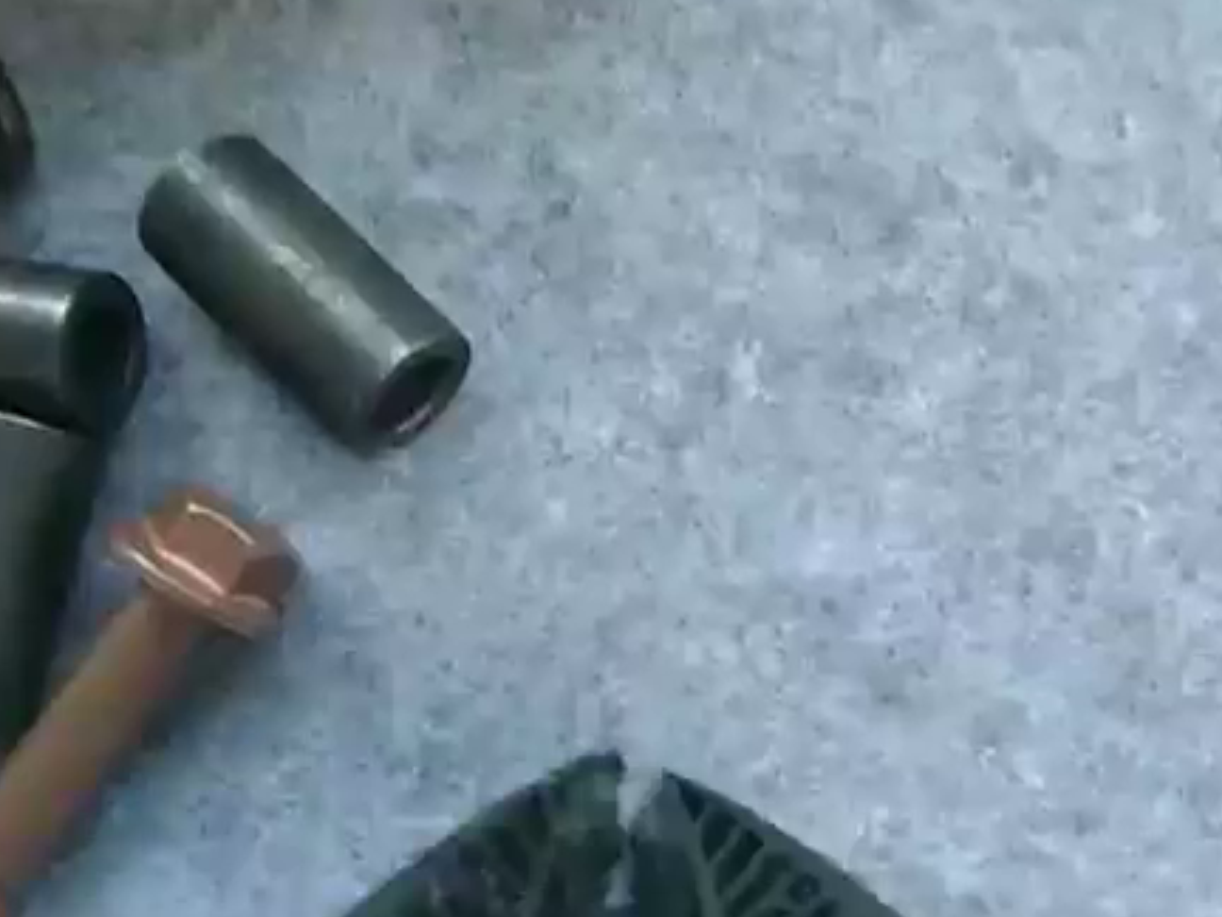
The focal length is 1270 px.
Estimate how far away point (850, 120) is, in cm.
14.7
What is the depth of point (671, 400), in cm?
14.3
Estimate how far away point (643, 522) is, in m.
0.141
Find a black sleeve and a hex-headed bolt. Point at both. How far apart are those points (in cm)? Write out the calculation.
Black sleeve: pixel (301, 287), depth ~ 13.4 cm
Hex-headed bolt: pixel (80, 734), depth ~ 12.6 cm
Gap across the image ~ 4.9 cm
Depth gap = 13.4 - 12.6 = 0.8 cm
Straight-line distance = sqrt(gap across the image**2 + depth gap**2) = sqrt(4.9**2 + 0.8**2) = 5.0 cm
